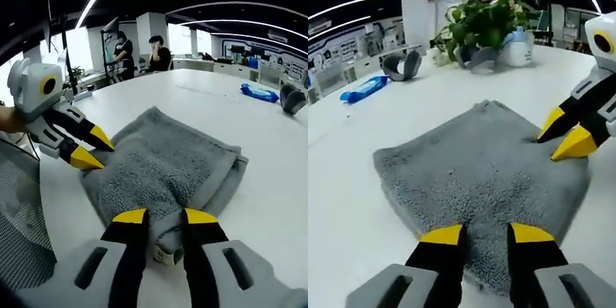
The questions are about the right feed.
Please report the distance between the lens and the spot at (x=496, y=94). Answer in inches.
14.3 in
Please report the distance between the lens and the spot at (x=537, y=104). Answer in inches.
12.2 in
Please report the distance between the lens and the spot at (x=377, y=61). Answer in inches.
86.7 in
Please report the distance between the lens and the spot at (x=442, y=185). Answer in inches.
5.5 in
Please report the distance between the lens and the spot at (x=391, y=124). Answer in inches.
12.2 in
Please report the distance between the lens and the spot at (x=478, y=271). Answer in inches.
3.6 in
